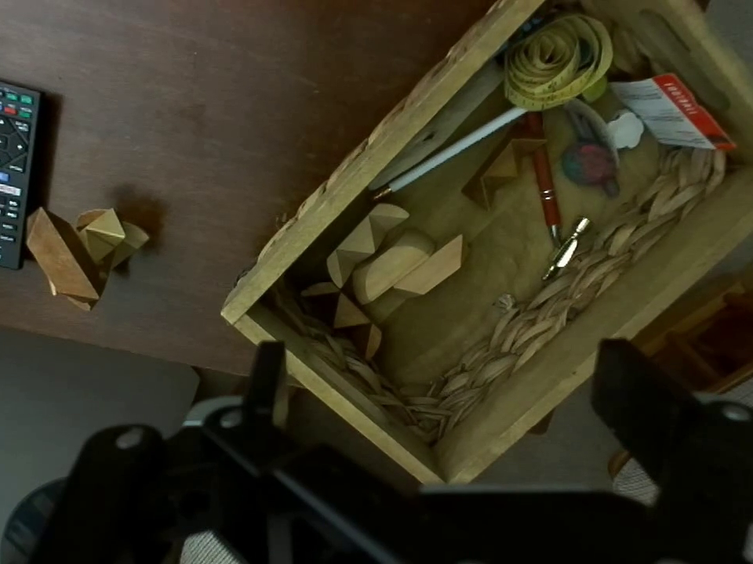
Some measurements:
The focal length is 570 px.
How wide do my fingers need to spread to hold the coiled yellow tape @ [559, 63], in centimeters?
About 4.9 cm.
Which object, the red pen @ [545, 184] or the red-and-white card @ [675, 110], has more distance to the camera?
The red pen.
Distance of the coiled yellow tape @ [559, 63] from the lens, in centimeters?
About 36.5 cm.
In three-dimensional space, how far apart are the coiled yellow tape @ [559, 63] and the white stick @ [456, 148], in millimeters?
About 82 mm.
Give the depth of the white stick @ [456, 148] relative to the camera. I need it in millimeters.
About 402 mm.
